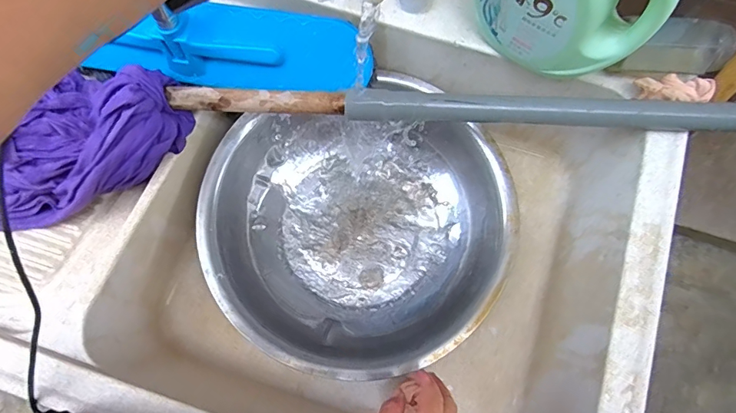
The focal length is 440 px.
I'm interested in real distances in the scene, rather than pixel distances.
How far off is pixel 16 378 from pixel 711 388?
144.5 centimetres

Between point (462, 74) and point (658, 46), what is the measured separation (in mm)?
232

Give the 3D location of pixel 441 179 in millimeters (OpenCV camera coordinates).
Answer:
(118, -44, 709)

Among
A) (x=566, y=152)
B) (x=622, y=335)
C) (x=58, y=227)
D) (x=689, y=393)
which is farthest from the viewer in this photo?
(x=689, y=393)

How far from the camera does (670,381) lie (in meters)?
1.109

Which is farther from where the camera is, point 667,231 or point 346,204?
point 346,204

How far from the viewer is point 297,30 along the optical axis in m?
0.529

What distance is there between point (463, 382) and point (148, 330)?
0.437m

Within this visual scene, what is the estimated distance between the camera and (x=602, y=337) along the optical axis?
1.537ft

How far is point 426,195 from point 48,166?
0.501m

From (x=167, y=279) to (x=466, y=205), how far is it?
45.3cm

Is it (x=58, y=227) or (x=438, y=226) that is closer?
(x=58, y=227)

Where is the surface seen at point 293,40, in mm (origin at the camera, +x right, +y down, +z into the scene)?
(-90, -201, 534)

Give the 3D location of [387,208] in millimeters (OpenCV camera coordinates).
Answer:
(31, 3, 698)

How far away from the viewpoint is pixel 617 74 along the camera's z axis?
52.8 cm

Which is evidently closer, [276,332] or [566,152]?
[276,332]

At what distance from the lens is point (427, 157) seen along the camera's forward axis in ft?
2.329

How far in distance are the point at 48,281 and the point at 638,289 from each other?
0.657 m

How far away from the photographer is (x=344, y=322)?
644 mm

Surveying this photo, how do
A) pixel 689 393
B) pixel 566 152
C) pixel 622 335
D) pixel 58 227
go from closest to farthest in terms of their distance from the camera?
pixel 622 335 < pixel 58 227 < pixel 566 152 < pixel 689 393

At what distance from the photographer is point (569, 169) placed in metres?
0.683

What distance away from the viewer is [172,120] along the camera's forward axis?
539mm

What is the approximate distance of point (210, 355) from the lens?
2.028 ft
